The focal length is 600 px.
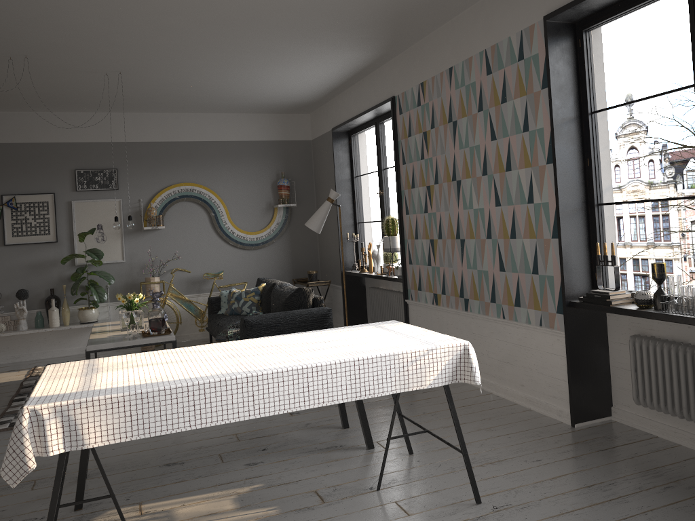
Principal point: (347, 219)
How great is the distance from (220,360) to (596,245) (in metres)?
2.35

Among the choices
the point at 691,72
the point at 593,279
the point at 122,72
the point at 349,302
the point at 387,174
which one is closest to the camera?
the point at 593,279

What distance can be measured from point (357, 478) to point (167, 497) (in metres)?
1.00

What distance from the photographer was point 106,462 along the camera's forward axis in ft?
12.1

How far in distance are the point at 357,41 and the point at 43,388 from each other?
154 inches

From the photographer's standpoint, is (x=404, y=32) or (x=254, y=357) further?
(x=404, y=32)

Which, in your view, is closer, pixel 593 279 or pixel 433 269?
pixel 593 279

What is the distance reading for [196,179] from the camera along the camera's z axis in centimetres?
798

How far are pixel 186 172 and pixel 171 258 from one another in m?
1.15

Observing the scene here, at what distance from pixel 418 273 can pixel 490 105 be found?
1.89 metres

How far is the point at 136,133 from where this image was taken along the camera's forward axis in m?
7.74

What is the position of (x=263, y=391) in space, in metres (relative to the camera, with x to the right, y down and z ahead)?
(-0.34, 0.70, 2.46)

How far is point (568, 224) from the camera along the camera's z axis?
3.83 m

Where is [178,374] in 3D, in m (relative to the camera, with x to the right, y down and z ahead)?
(-0.71, 0.65, 2.53)

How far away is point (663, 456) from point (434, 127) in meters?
3.08

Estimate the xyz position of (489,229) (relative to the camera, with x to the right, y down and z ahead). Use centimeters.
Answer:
(108, 8, 460)

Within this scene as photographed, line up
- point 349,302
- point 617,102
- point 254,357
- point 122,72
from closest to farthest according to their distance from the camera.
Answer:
point 254,357 < point 122,72 < point 349,302 < point 617,102

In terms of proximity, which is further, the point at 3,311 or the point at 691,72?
the point at 691,72

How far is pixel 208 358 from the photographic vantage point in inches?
111

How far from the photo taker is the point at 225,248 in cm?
809

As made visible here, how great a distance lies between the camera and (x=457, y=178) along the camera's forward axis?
4979 mm

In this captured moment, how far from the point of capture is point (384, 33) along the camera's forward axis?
5178 mm

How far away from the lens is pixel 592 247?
3.87 meters
